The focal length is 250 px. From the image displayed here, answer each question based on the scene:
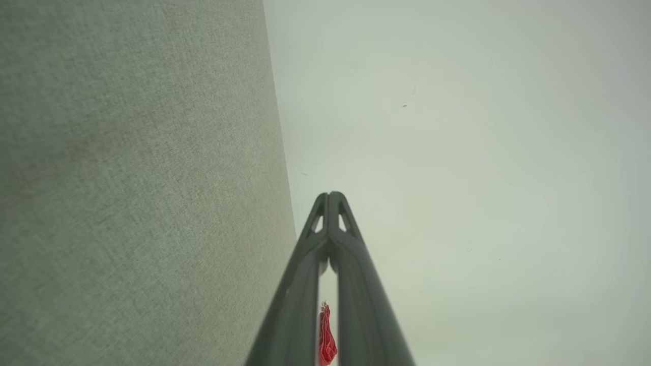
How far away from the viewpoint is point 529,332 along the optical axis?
0.58 m

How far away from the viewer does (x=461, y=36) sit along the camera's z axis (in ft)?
1.14

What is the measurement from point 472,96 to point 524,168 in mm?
158

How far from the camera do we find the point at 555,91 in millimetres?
365

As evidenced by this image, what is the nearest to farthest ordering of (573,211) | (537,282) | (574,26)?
1. (574,26)
2. (573,211)
3. (537,282)

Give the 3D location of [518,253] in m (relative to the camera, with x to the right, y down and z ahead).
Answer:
(0.378, 0.118, 0.471)

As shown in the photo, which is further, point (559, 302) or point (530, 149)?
point (559, 302)

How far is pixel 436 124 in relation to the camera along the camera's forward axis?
1.274 feet

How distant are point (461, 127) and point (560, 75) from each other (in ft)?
0.56

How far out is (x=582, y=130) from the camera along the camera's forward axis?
393mm

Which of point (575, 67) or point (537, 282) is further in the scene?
point (537, 282)

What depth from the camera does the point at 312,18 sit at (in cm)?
38.5

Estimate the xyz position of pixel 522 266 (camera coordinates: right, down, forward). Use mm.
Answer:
(398, 148, 483)

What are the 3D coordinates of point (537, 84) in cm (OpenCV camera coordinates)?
(32.2, -16.6, 35.8)

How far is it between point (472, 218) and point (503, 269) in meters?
0.17

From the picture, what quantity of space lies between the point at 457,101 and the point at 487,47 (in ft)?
0.27

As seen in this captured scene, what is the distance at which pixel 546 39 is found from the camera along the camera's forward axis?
339mm

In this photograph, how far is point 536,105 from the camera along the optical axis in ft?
1.21

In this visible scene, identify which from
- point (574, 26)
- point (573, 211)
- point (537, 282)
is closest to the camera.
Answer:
point (574, 26)

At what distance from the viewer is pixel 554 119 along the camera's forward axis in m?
0.38

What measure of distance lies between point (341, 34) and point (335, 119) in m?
0.13

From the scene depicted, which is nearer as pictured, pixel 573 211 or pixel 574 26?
pixel 574 26

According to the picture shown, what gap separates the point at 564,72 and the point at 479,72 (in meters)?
0.14
